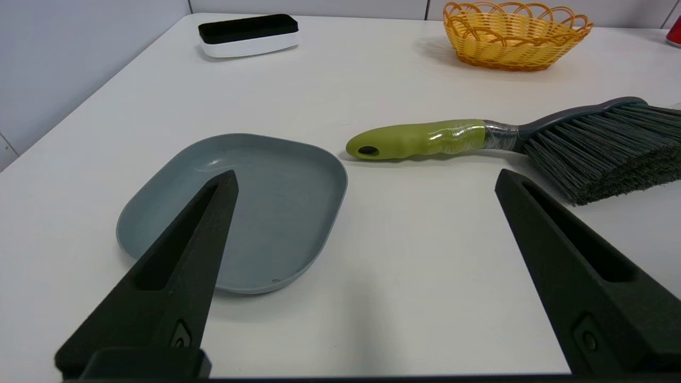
For someone behind the camera facing the same way, is the light green handle on their left-hand side?
a) no
b) yes
Answer: a) no
Would a gripper starting at the right edge of the image have more or less risk of hitting the light green handle than one at the left edge?
a) more
b) less
Answer: a) more
